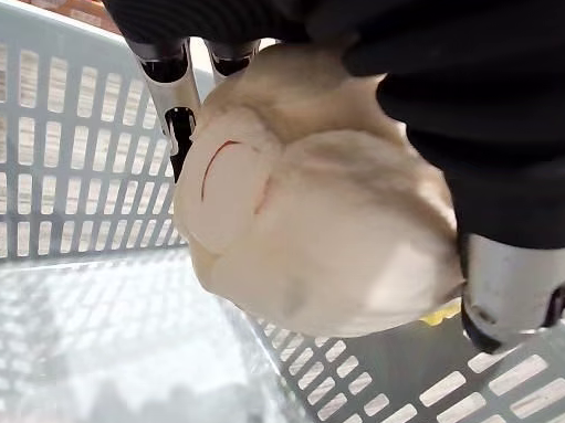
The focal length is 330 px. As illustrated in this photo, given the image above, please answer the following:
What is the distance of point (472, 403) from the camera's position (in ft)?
0.64

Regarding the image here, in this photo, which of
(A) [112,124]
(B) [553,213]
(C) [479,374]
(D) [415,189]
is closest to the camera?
(B) [553,213]

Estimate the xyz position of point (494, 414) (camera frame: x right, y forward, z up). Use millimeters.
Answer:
(122, 189, -117)

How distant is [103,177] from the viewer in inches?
10.39

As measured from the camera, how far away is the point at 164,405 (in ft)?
0.84

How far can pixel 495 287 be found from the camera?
7.8cm

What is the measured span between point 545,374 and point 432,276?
0.15 metres

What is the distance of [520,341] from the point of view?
90 mm

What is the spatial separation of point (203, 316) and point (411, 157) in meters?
0.28

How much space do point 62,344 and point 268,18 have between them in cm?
28.4

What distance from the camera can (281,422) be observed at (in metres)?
0.28

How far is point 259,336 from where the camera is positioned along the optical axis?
328mm

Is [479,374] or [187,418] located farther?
[187,418]

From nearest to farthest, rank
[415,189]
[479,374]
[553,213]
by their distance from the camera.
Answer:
[553,213], [415,189], [479,374]

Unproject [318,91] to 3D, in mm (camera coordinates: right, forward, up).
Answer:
(10, 93, 33)

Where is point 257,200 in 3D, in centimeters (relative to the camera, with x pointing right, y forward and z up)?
(-0.8, 10.1, 0.3)

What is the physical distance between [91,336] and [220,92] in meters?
0.25

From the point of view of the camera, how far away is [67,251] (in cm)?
29.3

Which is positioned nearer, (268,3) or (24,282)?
(268,3)

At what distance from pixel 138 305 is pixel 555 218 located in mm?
311

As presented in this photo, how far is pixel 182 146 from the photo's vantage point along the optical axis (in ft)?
0.50

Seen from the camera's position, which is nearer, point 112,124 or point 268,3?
point 268,3
